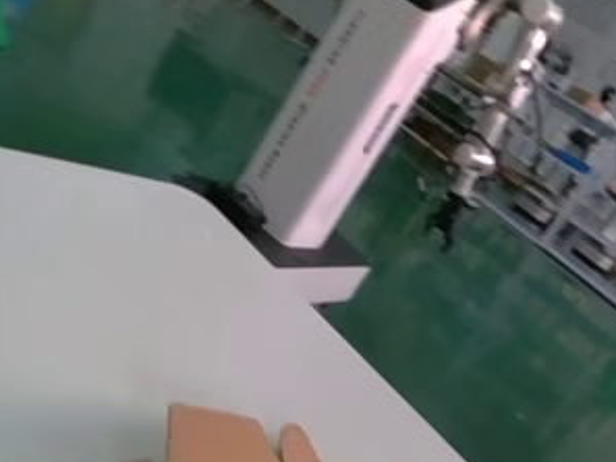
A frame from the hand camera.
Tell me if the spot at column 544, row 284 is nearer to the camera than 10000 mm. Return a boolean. True
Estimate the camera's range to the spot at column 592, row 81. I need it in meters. Roughly 5.014 m.
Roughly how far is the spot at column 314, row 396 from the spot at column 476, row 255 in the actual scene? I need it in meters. Roughly 3.766 m.
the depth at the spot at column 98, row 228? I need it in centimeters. Roughly 82.6 cm.
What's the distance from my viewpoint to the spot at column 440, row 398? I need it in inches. Roughly 111.9 in.
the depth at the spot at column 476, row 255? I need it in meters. Roughly 4.403 m.
